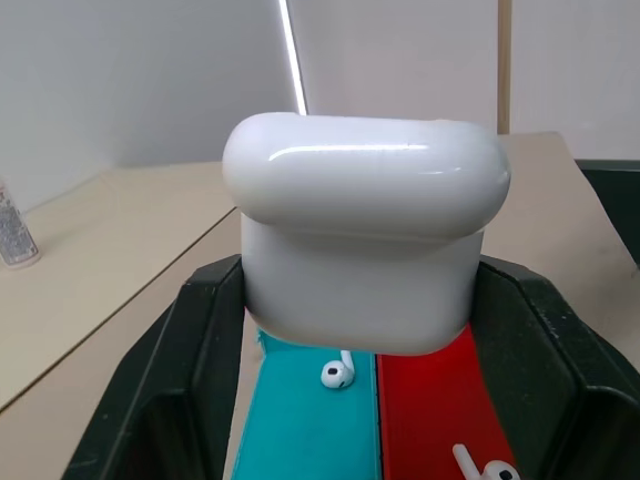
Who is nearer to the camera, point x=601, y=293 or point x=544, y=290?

Point x=544, y=290

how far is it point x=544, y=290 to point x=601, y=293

24.4 centimeters

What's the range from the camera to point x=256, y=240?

8.9 centimeters

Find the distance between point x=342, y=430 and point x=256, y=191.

16.6 centimeters

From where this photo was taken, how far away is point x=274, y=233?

8.7 centimeters

